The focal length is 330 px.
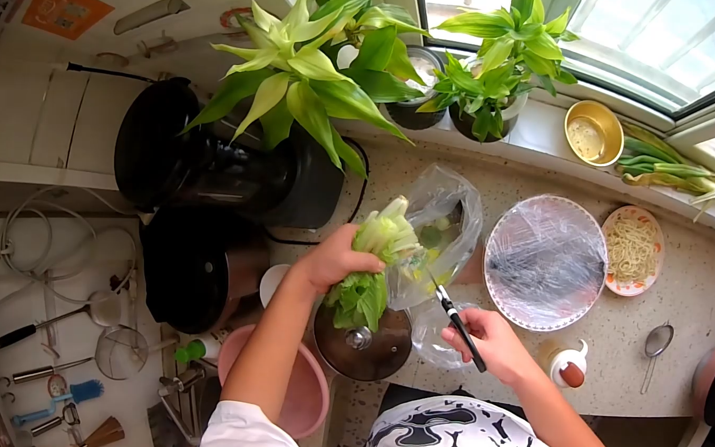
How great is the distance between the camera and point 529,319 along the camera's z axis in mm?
541

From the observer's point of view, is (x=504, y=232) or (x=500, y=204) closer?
(x=504, y=232)

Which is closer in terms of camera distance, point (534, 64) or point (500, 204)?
point (534, 64)

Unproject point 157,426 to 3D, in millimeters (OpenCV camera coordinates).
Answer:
(-666, 621, 745)

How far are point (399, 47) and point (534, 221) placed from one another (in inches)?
16.18

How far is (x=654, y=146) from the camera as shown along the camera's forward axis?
1.311 ft

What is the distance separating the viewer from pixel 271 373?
15.26 inches

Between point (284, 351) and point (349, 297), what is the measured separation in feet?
0.392

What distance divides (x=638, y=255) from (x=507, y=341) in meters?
0.447

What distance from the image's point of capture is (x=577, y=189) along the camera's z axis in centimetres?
57.9

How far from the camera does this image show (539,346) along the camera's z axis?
1.998 ft

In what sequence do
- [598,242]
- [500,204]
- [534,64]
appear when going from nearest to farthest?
[534,64], [598,242], [500,204]

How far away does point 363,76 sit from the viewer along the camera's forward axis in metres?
0.285

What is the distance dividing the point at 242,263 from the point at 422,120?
17.77 inches

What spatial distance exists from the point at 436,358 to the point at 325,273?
33.5cm

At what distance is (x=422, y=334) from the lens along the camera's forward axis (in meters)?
0.599

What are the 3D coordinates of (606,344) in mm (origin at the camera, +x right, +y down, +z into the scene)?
(577, 276, 557)

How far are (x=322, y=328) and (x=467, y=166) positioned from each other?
470 mm

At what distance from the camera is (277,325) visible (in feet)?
1.317

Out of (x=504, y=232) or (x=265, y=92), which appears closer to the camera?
(x=265, y=92)

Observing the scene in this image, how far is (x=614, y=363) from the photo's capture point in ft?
1.783

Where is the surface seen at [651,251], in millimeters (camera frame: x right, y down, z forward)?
(646, 48, 500)

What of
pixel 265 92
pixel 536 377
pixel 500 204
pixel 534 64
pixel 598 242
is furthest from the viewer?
pixel 500 204
